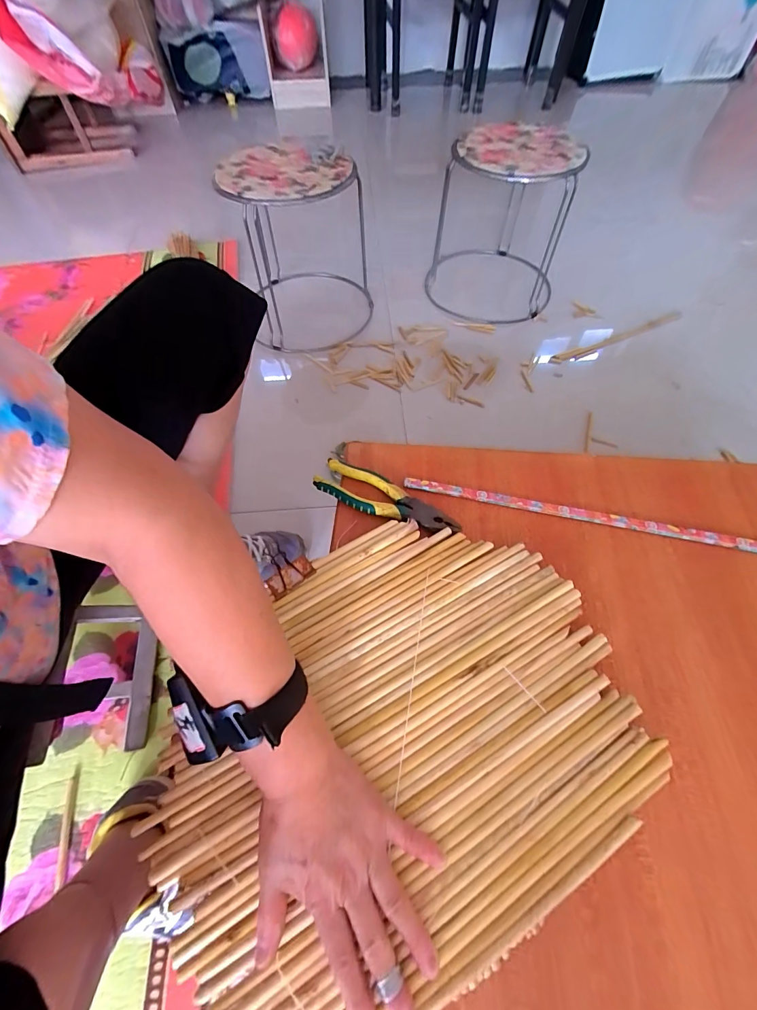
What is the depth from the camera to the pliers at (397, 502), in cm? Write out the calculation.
Edges: (328, 470), (461, 530)
True size across the view ≈ 18.0 cm
Apparent size = √((461 − 328)² + (530 − 470)²) = 146 px
Focal length ≈ 380 px
Distance from the camera = focal length × true size / apparent size = 380 × 18.0 / 146 = 46.8 cm
